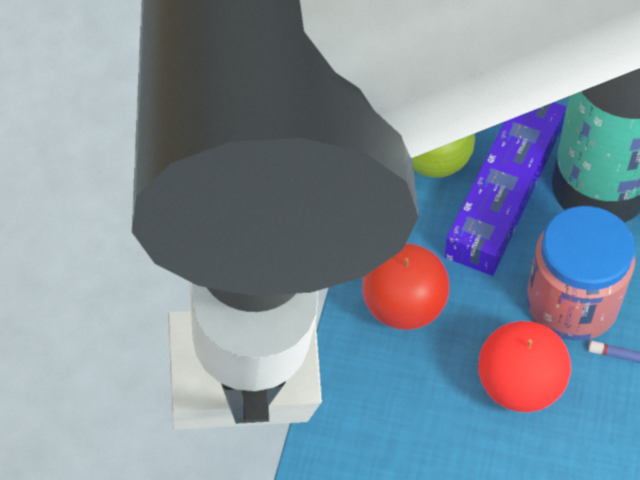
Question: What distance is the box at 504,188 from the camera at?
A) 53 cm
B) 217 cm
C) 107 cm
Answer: C) 107 cm

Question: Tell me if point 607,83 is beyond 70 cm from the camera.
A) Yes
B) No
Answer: A) Yes

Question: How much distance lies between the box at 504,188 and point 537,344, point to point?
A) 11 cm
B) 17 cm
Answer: B) 17 cm

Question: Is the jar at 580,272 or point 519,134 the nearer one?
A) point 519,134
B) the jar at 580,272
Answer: B) the jar at 580,272

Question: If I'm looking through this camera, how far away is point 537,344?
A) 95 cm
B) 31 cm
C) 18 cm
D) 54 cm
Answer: A) 95 cm

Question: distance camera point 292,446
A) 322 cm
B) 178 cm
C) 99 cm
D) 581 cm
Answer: C) 99 cm

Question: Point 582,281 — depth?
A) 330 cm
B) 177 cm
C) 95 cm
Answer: C) 95 cm

